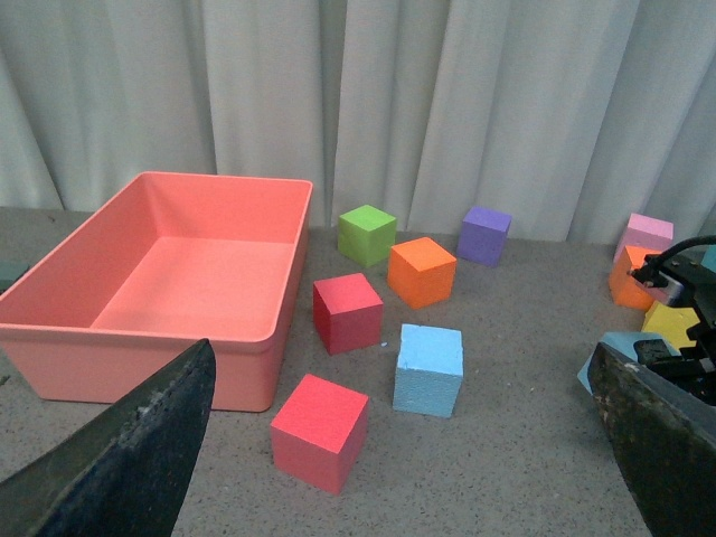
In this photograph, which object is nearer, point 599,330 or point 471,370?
point 471,370

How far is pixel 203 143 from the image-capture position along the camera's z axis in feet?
2.32

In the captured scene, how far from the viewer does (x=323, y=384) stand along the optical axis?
1.249ft

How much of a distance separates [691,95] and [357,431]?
2.090ft

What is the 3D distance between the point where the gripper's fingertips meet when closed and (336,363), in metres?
0.39

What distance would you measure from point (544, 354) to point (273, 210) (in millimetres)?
414

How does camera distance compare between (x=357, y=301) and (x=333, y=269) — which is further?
(x=333, y=269)

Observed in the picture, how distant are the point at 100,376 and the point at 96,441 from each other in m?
0.39

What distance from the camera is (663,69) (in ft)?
1.98

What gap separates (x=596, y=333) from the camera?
55.2 centimetres

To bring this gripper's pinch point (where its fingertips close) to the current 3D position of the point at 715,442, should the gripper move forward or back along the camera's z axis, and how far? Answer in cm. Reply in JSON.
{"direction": "back", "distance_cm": 3.3}

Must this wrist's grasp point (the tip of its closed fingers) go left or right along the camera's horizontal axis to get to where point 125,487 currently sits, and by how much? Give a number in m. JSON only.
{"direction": "left", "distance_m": 0.045}

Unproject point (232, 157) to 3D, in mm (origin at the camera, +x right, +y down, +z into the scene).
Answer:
(-195, -184, 695)

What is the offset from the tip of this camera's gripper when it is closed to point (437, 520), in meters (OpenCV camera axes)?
(0.055, 0.173, 0.248)

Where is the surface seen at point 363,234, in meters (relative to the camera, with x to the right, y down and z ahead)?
(0.008, -0.057, 0.634)

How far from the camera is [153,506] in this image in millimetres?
76

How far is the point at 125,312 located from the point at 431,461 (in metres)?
0.39

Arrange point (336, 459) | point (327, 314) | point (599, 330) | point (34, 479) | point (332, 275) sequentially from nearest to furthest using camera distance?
point (34, 479) → point (336, 459) → point (327, 314) → point (599, 330) → point (332, 275)

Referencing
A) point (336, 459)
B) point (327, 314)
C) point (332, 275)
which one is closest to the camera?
point (336, 459)

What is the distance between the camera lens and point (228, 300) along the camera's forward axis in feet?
1.86

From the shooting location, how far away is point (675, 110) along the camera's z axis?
0.62 m

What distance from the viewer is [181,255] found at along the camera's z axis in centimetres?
64.8

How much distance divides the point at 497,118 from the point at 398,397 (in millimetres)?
455

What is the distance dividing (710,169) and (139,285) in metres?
0.85

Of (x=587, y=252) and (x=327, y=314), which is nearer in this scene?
(x=327, y=314)

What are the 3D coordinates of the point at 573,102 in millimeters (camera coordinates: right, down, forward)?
(302, -241, 619)

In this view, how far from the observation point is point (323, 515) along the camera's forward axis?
1.142 feet
